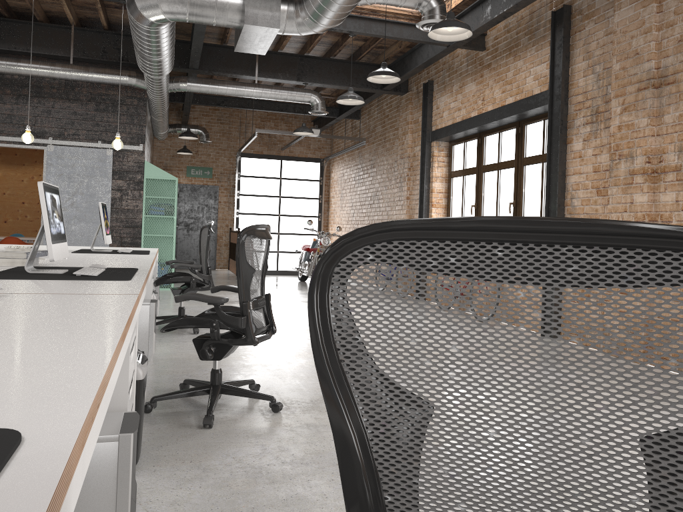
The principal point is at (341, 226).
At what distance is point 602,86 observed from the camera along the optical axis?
579 cm

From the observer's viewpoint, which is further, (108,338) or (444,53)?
(444,53)

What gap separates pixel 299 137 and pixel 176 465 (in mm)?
10897

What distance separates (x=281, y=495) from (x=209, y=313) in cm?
161

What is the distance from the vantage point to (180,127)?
13.4 metres

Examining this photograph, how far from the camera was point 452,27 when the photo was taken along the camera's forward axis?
15.3 feet

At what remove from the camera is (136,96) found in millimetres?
9496

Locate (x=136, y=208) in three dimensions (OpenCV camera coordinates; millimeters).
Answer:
(-3297, -286, 9495)

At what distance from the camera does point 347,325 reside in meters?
0.81

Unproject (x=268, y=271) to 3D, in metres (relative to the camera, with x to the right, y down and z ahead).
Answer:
(-1.88, 1.15, 15.17)

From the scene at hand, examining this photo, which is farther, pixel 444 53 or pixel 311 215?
pixel 311 215

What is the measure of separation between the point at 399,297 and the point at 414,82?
9.92 metres

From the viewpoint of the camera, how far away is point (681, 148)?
4856mm

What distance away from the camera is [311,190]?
610 inches

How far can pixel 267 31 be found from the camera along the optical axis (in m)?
5.51

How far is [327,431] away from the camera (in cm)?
312

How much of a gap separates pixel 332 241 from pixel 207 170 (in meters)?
3.60

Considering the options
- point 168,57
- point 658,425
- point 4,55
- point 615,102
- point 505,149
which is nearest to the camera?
point 658,425

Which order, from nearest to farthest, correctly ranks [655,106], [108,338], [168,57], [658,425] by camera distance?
[108,338], [658,425], [655,106], [168,57]

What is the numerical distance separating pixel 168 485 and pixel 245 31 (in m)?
4.28

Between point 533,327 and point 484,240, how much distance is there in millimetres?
126

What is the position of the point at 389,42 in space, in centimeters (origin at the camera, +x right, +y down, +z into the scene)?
(79, -305, 980)

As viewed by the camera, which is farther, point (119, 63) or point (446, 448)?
point (119, 63)
